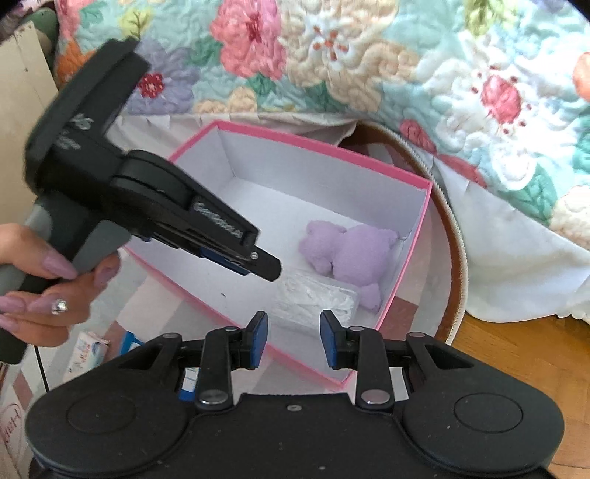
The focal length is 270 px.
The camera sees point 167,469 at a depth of 3.4 centimetres.
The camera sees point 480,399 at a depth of 4.7 centimetres.
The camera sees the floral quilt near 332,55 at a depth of 20.4 centimetres.
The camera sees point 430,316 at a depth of 28.2 centimetres.
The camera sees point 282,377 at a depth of 26.1 centimetres.
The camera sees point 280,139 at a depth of 29.8 centimetres.
